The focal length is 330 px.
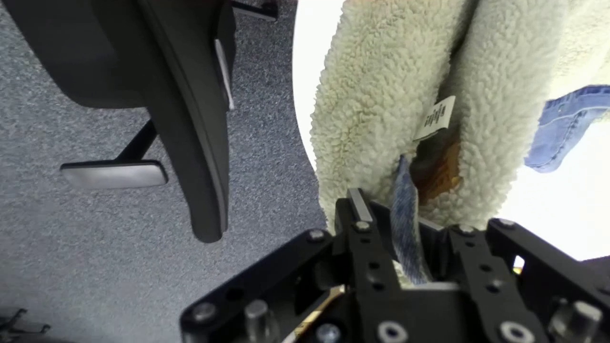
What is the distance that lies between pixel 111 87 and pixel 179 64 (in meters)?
0.663

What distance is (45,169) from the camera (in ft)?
5.684

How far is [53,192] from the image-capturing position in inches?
72.97

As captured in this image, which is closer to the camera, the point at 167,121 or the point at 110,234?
the point at 167,121

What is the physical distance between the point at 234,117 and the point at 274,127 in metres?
0.187

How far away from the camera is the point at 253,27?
122.5 centimetres

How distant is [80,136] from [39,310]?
2.284m

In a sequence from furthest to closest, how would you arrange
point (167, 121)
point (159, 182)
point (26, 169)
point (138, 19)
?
point (26, 169), point (159, 182), point (167, 121), point (138, 19)

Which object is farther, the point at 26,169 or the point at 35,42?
the point at 26,169

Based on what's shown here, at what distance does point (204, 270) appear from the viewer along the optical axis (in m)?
2.398

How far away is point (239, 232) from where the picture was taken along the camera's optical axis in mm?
2080

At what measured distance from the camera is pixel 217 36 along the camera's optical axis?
0.532 metres

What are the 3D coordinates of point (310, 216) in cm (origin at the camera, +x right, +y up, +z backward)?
(6.3, -27.7, -196.7)

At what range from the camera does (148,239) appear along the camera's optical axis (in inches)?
84.56

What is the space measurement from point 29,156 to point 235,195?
1055 mm

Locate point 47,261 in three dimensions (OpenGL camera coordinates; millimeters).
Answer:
(-1808, -648, -2341)

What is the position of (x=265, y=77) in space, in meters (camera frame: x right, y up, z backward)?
(-0.146, 0.392, -1.362)

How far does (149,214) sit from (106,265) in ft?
2.499

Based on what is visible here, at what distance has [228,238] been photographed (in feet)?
6.985

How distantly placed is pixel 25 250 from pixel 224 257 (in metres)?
1.375

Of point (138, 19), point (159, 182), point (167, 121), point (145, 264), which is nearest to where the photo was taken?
point (138, 19)

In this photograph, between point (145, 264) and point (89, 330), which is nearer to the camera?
point (145, 264)

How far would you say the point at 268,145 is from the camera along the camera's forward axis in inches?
63.08
